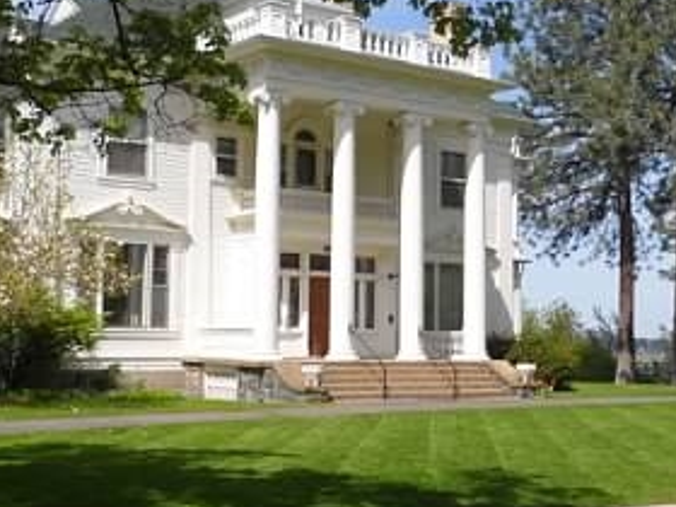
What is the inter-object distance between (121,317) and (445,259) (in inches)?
390

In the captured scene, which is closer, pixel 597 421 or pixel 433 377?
pixel 597 421

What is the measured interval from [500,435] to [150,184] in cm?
1411

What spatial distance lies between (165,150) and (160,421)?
435 inches

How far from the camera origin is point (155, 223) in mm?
29690

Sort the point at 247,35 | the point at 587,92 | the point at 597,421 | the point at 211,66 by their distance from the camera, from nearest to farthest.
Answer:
the point at 211,66
the point at 597,421
the point at 247,35
the point at 587,92

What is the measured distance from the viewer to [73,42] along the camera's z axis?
11.2 m

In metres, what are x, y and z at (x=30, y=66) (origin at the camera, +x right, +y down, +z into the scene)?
(-2.86, -1.74, 11.10)

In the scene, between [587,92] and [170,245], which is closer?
[170,245]

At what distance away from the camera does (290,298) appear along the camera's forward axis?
31748 millimetres

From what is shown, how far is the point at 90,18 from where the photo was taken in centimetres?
3049

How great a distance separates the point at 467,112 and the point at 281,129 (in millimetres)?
5020

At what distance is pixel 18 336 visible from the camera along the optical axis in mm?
25735

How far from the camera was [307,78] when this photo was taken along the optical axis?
1149 inches

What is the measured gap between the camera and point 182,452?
15.7m

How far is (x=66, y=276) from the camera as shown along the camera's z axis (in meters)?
26.1

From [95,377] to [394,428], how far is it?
10.9 m

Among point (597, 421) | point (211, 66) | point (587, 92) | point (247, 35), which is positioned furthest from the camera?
point (587, 92)

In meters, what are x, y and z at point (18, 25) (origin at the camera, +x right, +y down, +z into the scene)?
(-3.02, -2.16, 11.30)

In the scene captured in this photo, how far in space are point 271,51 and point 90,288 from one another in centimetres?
704

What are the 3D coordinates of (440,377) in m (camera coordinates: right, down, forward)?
(2.58, 3.12, 29.85)

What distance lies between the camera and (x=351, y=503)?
38.4 feet

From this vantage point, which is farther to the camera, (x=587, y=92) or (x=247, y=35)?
(x=587, y=92)
